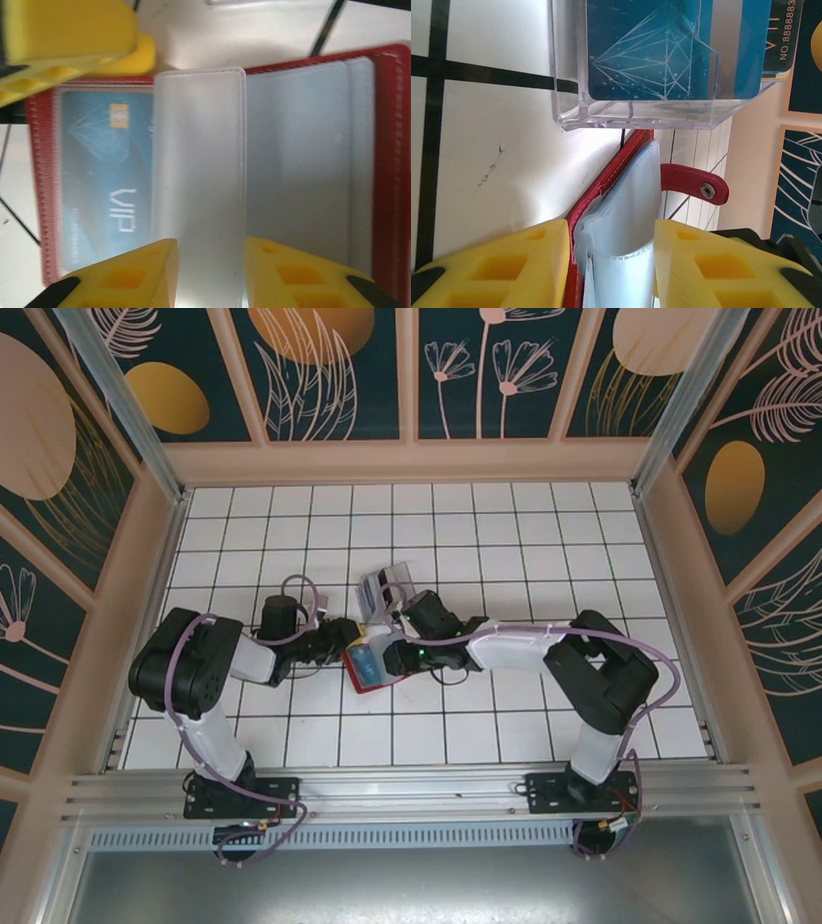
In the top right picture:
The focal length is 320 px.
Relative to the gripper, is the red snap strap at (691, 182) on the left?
No.
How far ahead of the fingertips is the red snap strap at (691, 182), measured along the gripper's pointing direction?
3.3 inches.
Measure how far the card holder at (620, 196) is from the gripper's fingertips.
1.8 inches.
